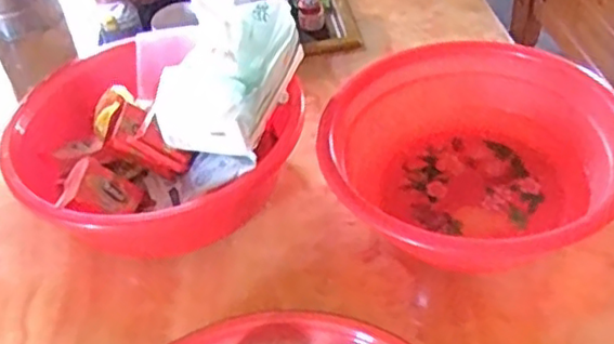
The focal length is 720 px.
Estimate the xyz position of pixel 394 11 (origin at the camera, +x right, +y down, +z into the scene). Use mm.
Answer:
(129, -236, 1062)

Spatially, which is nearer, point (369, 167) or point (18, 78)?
point (369, 167)

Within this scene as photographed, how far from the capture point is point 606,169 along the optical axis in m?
0.718

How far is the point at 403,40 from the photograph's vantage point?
3.267ft

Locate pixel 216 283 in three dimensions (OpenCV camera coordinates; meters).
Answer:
(-0.089, 0.110, 0.714)

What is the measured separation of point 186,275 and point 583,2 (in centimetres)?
124.6

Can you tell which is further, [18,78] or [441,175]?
[18,78]

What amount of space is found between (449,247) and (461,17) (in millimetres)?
486

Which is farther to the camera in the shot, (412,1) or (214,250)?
(412,1)

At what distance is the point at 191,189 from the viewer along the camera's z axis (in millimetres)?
708

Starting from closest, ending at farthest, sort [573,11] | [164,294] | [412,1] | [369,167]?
[164,294], [369,167], [412,1], [573,11]

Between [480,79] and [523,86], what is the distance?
0.160ft

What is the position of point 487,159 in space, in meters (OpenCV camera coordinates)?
(0.199, -0.014, 0.794)

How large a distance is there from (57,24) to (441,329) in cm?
79.7

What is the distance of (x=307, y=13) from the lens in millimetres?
1036

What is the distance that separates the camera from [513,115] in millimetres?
813

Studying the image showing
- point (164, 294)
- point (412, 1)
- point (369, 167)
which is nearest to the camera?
point (164, 294)

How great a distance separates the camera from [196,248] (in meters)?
0.739

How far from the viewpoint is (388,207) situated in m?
0.748

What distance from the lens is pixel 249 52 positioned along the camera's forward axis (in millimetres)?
699

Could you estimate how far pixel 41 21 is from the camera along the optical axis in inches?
43.87

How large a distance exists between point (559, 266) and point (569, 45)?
116.4 cm

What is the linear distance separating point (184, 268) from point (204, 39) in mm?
228
